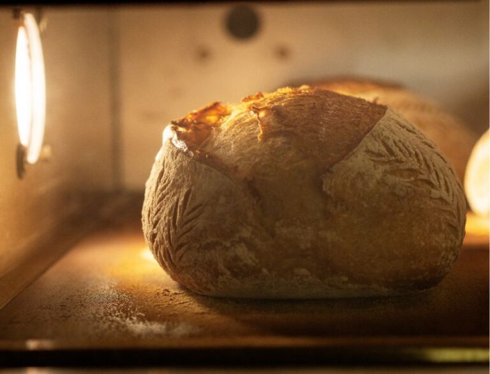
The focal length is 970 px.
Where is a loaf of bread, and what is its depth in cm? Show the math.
Position in the image: (303, 199)
Endpoints: (147, 191), (464, 209)
Size in the image = sqrt((464 - 147)^2 + (209 - 191)^2) = 318 px
True size: about 19.9 cm
Distance from the camera = focal length * true size / size in the image = 970 * 19.9 / 318 = 60.7 cm
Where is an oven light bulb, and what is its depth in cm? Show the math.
Position in the image: (29, 88)
Endpoints: (28, 13), (32, 162)
Size in the image = sqrt((32 - 28)^2 + (162 - 13)^2) = 149 px
True size: about 11.1 cm
Distance from the camera = focal length * true size / size in the image = 970 * 11.1 / 149 = 72.3 cm
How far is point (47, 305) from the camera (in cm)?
61.8
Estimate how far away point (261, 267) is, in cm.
60.1
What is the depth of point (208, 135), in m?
0.652
